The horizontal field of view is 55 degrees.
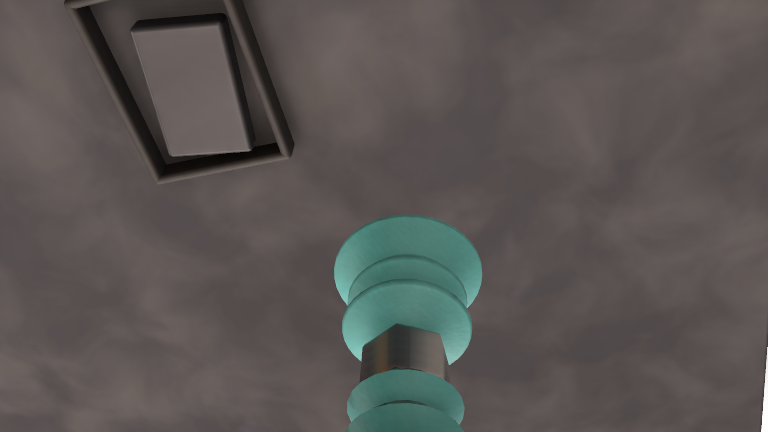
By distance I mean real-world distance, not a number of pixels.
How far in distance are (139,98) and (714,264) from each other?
256mm

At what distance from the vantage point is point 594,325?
0.35 m

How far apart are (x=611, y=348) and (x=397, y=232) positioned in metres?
0.27

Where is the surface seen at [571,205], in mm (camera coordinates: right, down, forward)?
(80, -4, 312)

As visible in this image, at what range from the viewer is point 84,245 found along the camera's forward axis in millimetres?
336

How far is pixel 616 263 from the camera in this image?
330 millimetres

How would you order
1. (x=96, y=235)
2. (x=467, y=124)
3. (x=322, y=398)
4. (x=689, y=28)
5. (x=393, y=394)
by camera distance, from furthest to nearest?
1. (x=322, y=398)
2. (x=96, y=235)
3. (x=467, y=124)
4. (x=689, y=28)
5. (x=393, y=394)

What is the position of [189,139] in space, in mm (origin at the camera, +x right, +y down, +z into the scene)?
(-77, -30, 292)

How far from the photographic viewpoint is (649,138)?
29.2cm

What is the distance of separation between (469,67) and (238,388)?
8.45 inches

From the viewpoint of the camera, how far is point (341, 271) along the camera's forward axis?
122mm

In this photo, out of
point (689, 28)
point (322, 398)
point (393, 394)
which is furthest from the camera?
point (322, 398)

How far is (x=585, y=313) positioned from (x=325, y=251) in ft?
0.41

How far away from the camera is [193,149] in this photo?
0.966 feet

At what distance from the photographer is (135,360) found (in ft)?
1.25

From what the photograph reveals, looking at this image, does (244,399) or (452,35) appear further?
(244,399)

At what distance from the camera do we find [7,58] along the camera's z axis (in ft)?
0.93

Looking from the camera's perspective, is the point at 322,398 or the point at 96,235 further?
the point at 322,398

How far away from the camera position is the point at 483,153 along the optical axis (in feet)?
0.98

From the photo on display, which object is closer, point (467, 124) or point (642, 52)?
point (642, 52)

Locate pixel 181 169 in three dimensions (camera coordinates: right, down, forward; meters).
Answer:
(-0.083, -0.019, 0.302)

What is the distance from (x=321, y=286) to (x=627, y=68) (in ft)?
0.54

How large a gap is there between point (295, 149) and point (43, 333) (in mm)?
175
